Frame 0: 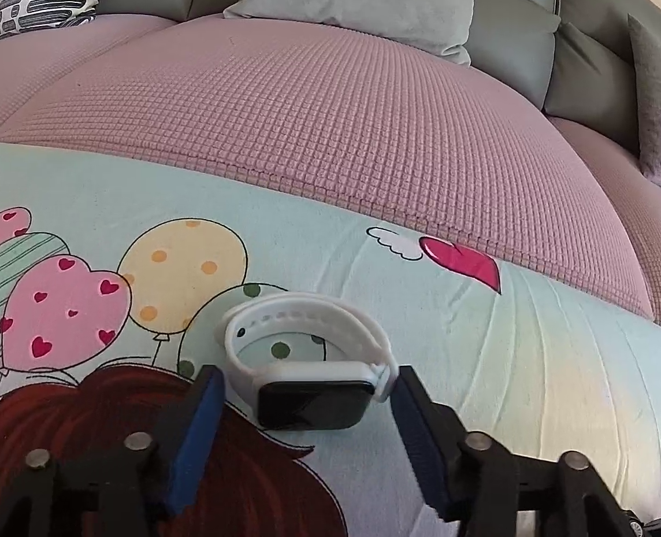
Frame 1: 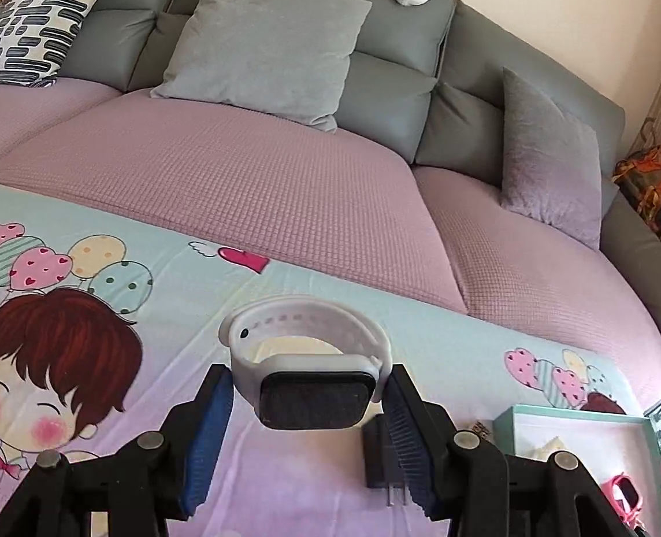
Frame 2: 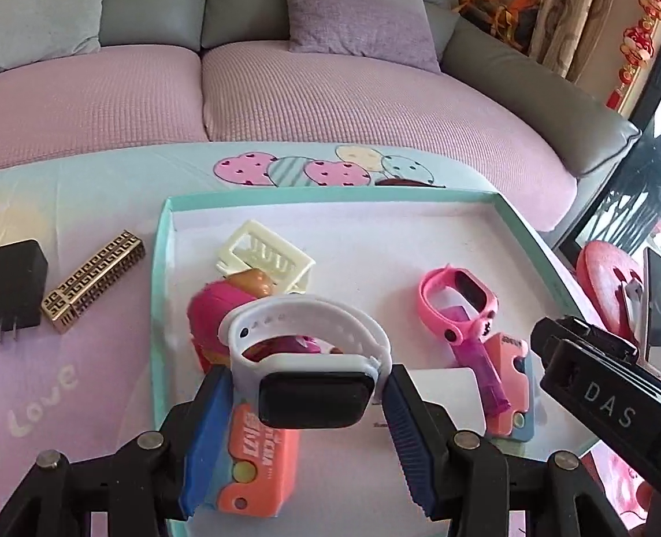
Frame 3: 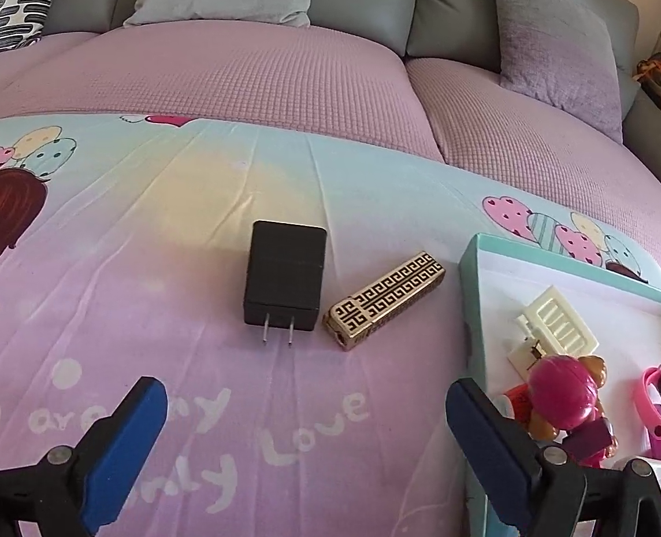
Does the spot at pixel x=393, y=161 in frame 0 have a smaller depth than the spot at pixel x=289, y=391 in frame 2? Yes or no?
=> no
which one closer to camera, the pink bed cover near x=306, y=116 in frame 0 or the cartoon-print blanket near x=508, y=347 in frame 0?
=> the cartoon-print blanket
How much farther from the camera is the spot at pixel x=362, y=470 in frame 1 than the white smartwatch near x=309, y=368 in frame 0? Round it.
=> 12 cm
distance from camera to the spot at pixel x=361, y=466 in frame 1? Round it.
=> around 23 cm
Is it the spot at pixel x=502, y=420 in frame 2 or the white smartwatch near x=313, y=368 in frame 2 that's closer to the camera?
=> the white smartwatch near x=313, y=368 in frame 2
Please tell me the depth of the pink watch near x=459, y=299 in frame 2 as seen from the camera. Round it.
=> around 25 cm
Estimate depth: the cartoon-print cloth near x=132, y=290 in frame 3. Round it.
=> around 18 cm
